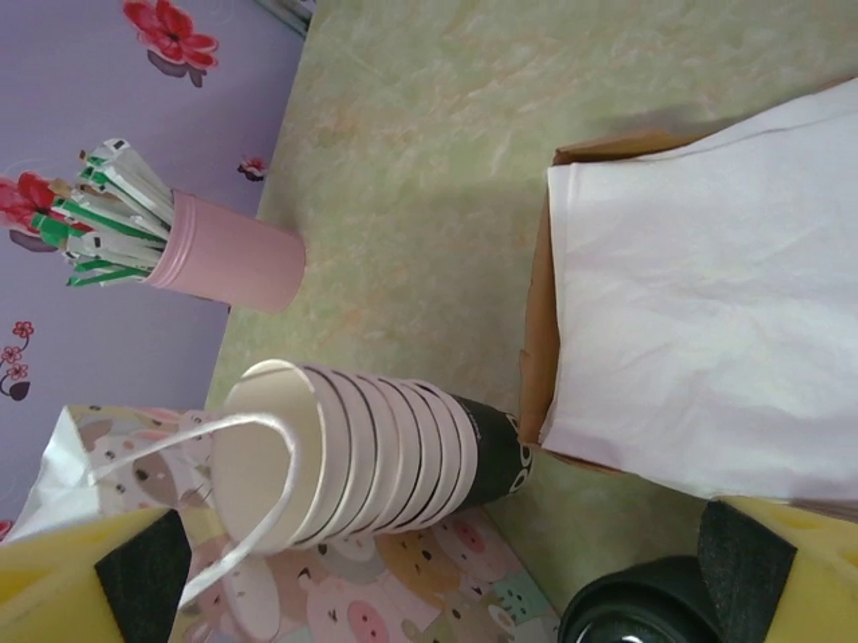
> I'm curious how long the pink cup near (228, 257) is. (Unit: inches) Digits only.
5.9
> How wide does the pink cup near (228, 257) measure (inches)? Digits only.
3.8
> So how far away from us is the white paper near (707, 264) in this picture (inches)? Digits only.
11.9
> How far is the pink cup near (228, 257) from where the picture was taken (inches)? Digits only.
21.6
